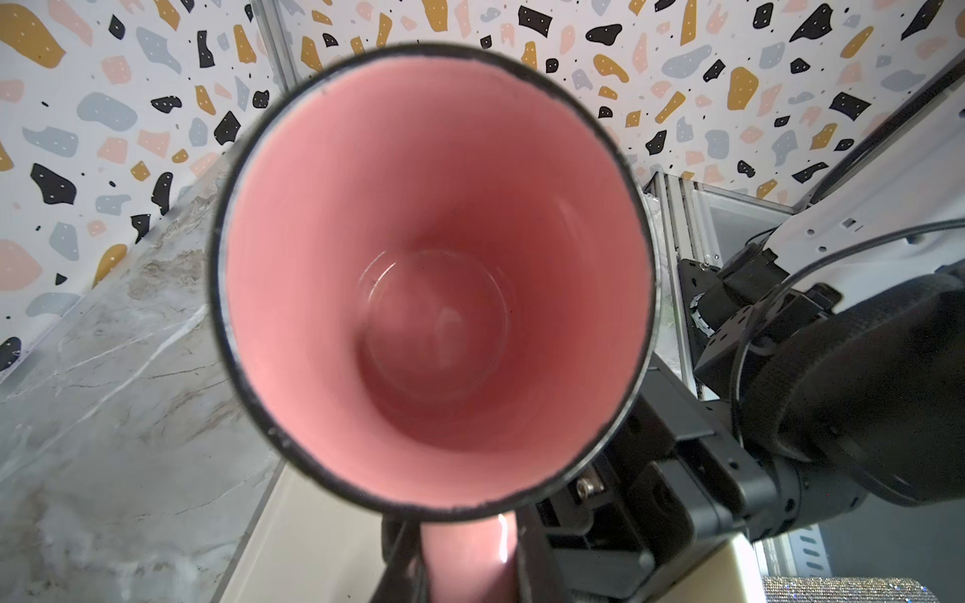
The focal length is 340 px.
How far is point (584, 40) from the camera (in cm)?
53.6
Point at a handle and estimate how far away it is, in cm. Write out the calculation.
Location: (464, 554)
Opposite edges: (424, 557), (514, 557)
Size in pixels = 514 − 424 = 90 px
Real size ≈ 1.7 cm
Depth = focal length × real size ÷ size in pixels = 340 × 1.7 ÷ 90 = 6.4 cm
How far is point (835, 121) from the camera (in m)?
0.551
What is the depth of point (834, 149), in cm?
58.2
